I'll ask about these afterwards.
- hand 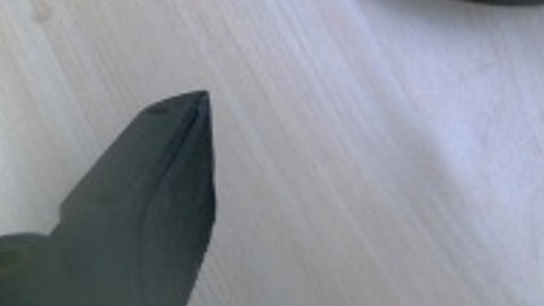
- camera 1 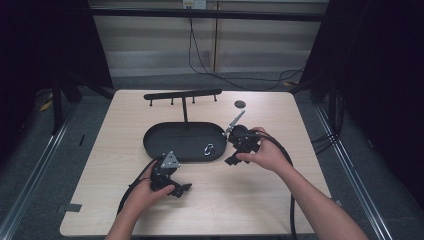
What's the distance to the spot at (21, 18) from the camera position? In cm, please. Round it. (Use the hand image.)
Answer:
About 18 centimeters.
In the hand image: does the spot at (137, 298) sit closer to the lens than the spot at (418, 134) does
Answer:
Yep.
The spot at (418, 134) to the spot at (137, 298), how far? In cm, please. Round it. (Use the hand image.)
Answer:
About 12 centimeters.
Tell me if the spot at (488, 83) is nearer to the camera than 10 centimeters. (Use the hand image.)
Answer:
Nope.
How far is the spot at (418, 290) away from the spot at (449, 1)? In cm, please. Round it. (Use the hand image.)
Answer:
About 8 centimeters.
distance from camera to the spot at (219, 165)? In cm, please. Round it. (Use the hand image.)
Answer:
About 18 centimeters.
